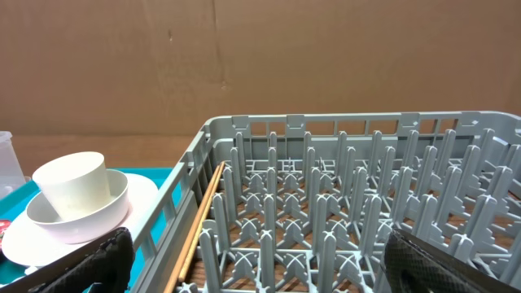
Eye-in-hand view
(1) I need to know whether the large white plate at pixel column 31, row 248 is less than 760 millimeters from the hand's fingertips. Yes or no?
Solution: Yes
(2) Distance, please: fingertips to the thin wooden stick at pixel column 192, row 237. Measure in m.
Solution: 0.238 meters
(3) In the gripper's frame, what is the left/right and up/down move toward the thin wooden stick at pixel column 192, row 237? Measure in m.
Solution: Left by 0.078 meters / down by 0.155 meters
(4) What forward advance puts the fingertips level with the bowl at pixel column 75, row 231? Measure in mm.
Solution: 168 millimeters
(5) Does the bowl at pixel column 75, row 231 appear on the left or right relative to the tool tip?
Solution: Left
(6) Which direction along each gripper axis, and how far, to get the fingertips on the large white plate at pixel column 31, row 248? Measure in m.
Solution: Left by 0.276 meters / down by 0.175 meters / forward by 0.163 meters
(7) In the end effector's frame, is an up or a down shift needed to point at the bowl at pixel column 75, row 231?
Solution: Down
